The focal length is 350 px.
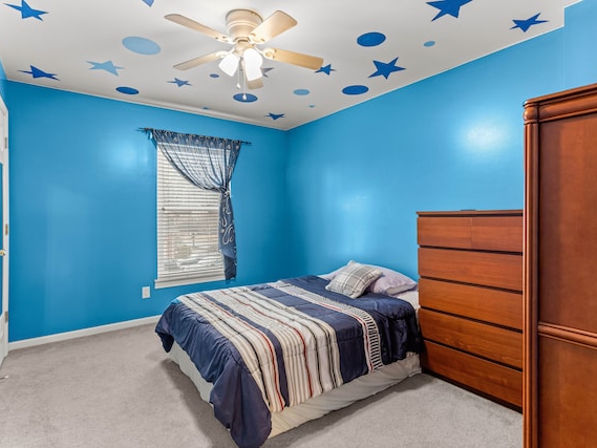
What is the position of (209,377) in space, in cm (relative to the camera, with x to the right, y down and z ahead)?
(-53, 91, 207)

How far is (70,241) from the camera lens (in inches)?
142

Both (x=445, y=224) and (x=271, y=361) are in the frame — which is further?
(x=445, y=224)

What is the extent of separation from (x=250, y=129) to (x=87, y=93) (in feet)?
6.31

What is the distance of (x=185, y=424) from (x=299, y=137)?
12.4 ft

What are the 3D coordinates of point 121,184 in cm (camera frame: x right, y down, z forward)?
(-197, -44, 387)

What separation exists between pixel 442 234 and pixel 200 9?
2220 millimetres

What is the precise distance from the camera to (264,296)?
310 cm

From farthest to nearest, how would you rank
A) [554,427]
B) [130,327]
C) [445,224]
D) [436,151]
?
[130,327]
[436,151]
[445,224]
[554,427]

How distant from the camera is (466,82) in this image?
3008mm

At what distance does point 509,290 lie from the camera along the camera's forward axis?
2225 millimetres

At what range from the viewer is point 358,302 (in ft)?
9.56

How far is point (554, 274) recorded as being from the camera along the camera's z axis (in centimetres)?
97

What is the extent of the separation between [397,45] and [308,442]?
110 inches

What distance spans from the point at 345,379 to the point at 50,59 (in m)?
3.39

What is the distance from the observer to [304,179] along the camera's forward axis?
4828 mm

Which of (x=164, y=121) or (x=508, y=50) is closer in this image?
(x=508, y=50)

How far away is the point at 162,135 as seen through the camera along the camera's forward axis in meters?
4.06

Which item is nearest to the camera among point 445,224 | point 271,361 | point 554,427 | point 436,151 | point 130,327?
point 554,427

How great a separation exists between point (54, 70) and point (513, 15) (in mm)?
3665

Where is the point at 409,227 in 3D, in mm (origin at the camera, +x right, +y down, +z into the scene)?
(1113, 31, 3506)

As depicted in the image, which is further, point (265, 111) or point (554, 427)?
point (265, 111)

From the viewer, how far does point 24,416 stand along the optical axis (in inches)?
87.5
